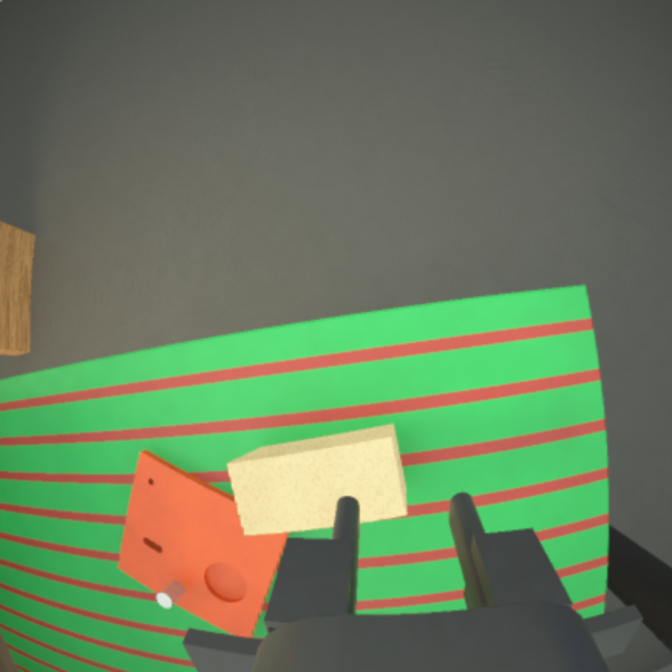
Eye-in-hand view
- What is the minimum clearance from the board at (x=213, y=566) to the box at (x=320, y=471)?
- 0.3 inches
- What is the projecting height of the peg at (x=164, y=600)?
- 0.9 inches
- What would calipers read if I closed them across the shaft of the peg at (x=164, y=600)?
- 0.6 inches
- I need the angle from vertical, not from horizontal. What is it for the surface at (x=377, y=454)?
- 90 deg
